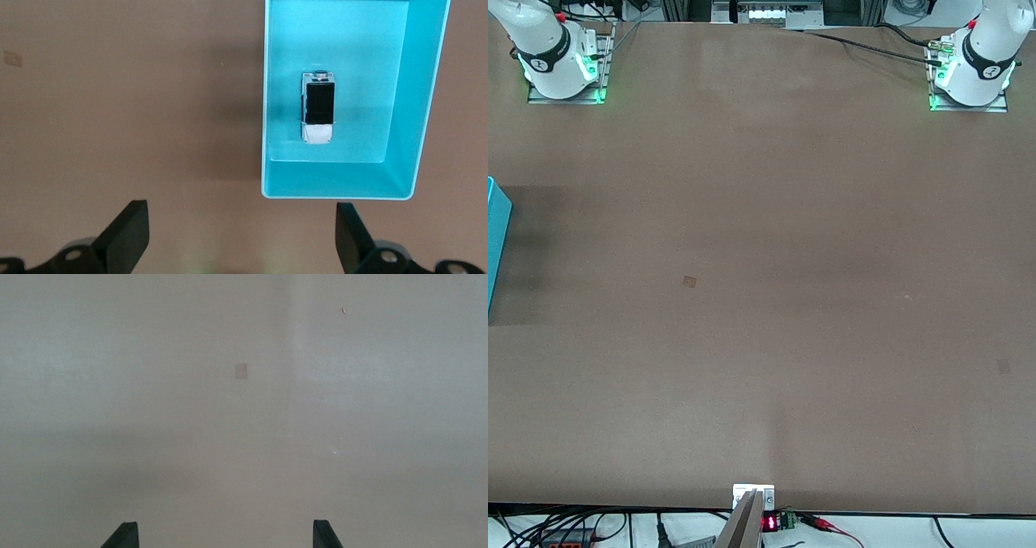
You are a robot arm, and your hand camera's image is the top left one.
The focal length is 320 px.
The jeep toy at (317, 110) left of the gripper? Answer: nope
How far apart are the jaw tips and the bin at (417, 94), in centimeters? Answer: 40.0 cm
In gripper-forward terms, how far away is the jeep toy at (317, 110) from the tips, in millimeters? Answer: 349 mm
